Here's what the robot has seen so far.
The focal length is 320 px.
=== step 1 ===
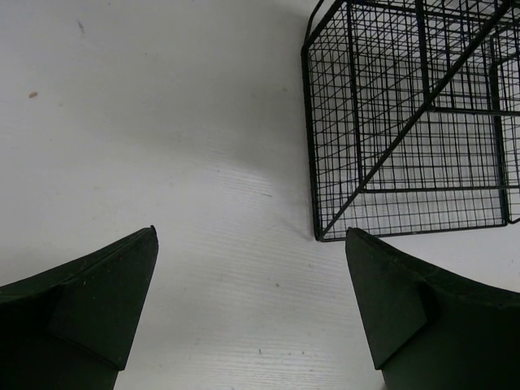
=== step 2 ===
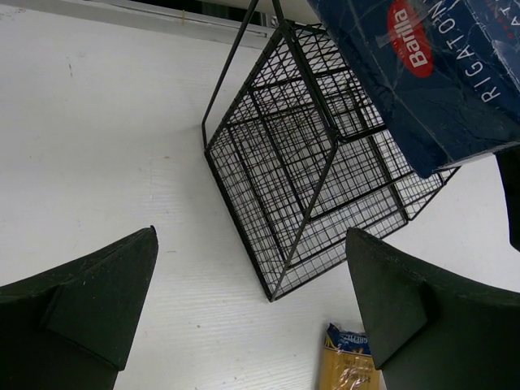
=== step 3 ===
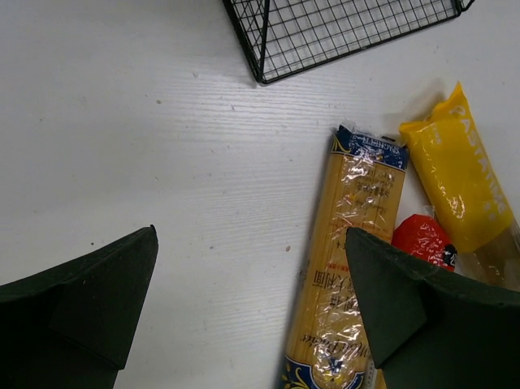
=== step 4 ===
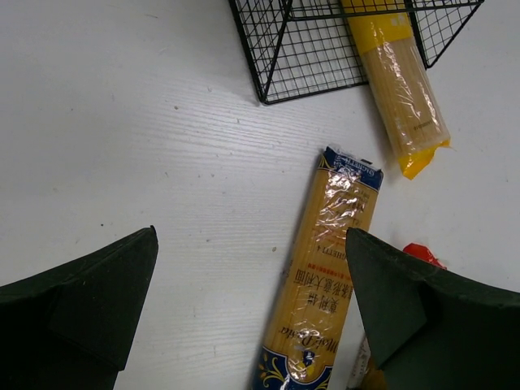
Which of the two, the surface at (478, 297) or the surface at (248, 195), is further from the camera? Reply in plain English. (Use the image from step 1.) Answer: It's the surface at (248, 195).
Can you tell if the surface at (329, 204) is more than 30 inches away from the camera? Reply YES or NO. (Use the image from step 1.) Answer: NO.
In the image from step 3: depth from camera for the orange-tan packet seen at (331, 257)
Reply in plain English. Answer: Roughly 11 inches from the viewpoint.
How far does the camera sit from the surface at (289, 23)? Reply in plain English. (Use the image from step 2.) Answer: Around 7 inches.
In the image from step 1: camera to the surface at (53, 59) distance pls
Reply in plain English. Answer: Looks like 11 inches.
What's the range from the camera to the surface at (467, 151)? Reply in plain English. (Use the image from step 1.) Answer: I'd estimate 15 inches.
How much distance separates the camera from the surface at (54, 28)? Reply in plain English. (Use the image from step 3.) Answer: About 9 inches.
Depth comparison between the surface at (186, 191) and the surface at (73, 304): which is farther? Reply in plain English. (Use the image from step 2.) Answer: The surface at (186, 191) is the more distant one.
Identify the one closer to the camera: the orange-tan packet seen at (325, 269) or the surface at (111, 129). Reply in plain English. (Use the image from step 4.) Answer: It's the surface at (111, 129).
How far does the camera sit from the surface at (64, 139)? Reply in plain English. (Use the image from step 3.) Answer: I'd estimate 9 inches.
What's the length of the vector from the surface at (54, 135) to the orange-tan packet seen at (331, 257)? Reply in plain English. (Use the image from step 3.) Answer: Somewhere around 10 inches.
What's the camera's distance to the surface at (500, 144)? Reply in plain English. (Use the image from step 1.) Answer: Roughly 15 inches.
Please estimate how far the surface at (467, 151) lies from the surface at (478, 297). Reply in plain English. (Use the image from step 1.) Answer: About 15 inches.
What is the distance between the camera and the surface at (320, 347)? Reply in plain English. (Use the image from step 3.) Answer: The camera is 11 inches from the surface at (320, 347).
